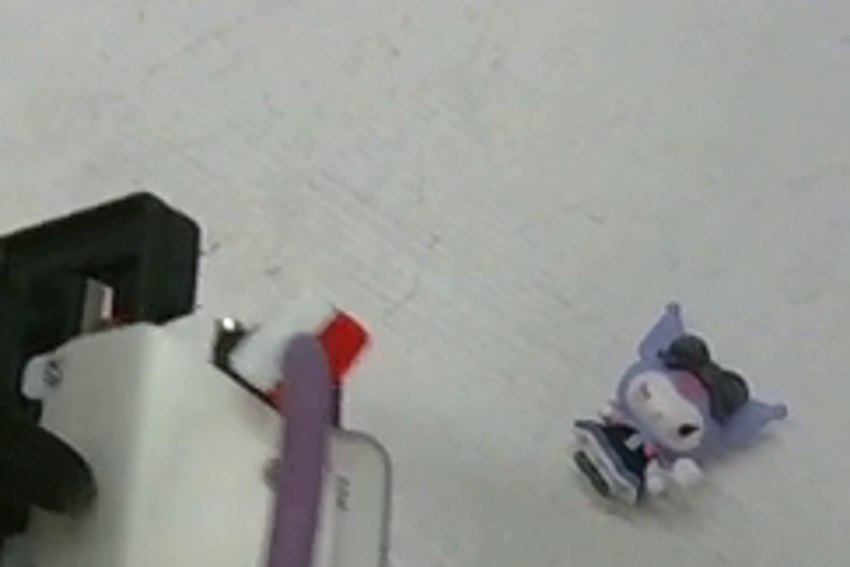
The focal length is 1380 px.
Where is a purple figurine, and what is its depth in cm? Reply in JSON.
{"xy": [687, 411], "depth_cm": 44.3}
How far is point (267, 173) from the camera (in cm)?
50.0
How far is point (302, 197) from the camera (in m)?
0.50
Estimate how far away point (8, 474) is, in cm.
21.9
